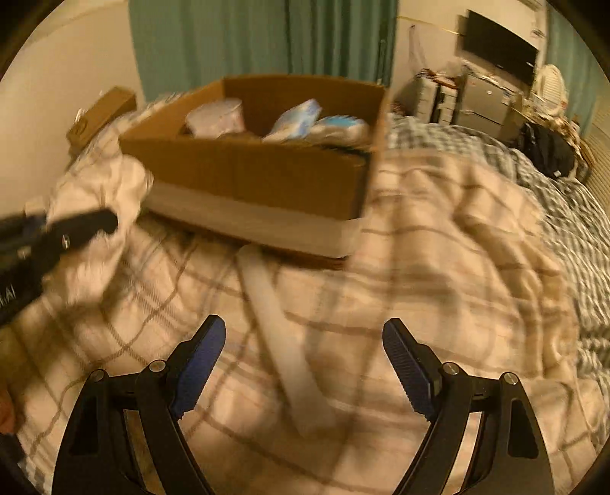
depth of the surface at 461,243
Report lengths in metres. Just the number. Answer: 0.176
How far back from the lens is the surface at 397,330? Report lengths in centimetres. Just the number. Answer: 9.7
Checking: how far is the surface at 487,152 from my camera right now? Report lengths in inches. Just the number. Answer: 11.1
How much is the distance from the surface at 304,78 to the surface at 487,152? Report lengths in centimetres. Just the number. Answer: 31.9
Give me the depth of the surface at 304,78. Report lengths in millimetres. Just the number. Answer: 223
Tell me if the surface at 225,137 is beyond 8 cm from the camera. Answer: yes
